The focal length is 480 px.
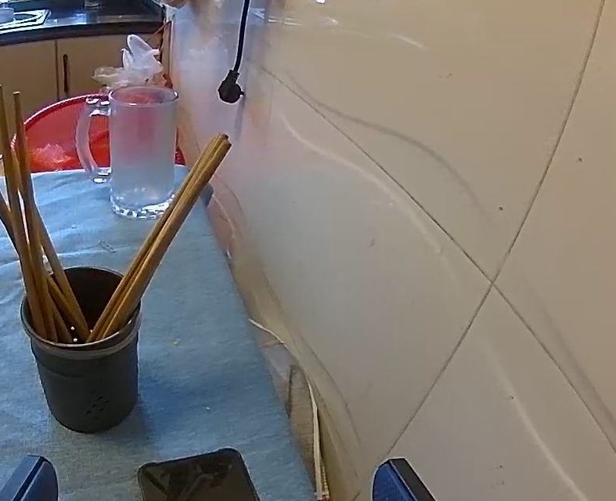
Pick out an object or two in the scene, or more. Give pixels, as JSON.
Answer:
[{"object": "clear glass mug", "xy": [143, 152]}]

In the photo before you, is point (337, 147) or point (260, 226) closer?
point (337, 147)

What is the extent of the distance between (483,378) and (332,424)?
0.896ft

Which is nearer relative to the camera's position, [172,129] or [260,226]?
[172,129]

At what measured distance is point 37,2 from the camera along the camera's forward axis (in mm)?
1555

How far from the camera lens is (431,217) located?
387 mm

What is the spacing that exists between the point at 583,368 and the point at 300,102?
0.452 metres

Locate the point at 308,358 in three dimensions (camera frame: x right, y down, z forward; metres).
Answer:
(0.002, 0.140, 0.618)

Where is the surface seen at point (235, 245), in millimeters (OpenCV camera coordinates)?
(-132, -10, 873)

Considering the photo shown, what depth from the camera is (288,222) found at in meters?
0.656

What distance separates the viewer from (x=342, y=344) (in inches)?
21.14

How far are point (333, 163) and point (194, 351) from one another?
0.839 feet

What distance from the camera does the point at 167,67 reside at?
1336 millimetres

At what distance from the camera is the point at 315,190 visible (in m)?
0.574

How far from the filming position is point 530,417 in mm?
291

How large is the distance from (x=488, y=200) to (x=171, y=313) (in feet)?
0.987

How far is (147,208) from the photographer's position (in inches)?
22.35

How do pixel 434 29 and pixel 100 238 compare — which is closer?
pixel 434 29
